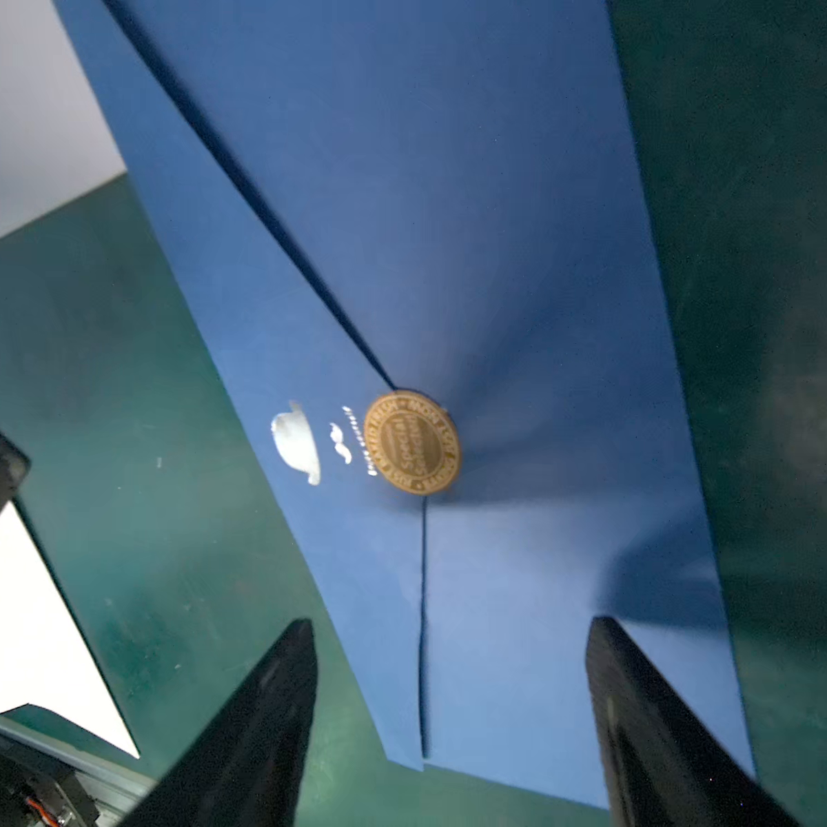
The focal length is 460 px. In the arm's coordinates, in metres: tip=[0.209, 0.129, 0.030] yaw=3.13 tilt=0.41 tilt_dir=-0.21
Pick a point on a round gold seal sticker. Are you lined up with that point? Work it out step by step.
Round gold seal sticker: pixel (413, 443)
Where the gripper would land: (484, 568)
Offset right in the picture ≈ -0.018 m
Offset up in the picture ≈ 0.030 m
Picture right, in the arm's axes = (cos(yaw), sin(yaw)) = (cos(3.13), sin(3.13)) = (-1.000, 0.012)
Picture up, in the arm's axes = (-sin(yaw), cos(yaw)) = (-0.012, -1.000)
Move = offset right · picture right + offset up · picture up = -0.018 · (-1.000, 0.012) + 0.030 · (-0.012, -1.000) = (0.018, -0.030) m
New position = tip + move = (0.209, 0.129) + (0.018, -0.030) = (0.227, 0.099) m
Distance to move = √(0.018² + (-0.030)²) = 0.035 m
Lined up (within 0.02 m)? 0.035 ≥ 0.02, so no
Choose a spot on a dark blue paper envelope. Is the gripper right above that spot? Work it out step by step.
Dark blue paper envelope: pixel (425, 213)
Where the gripper would land: (484, 568)
Offset right in the picture ≈ -0.014 m
Offset up in the picture ≈ 0.078 m
Picture right, in the arm's axes = (cos(yaw), sin(yaw)) = (cos(3.13), sin(3.13)) = (-1.000, 0.012)
Picture up, in the arm's axes = (-sin(yaw), cos(yaw)) = (-0.012, -1.000)
Move = offset right · picture right + offset up · picture up = -0.014 · (-1.000, 0.012) + 0.078 · (-0.012, -1.000) = (0.013, -0.078) m
New position = tip + move = (0.209, 0.129) + (0.013, -0.078) = (0.222, 0.051) m
Distance to move = √(0.013² + (-0.078)²) = 0.079 m
Lined up (within 0.02 m)? 0.079 ≥ 0.02, so no
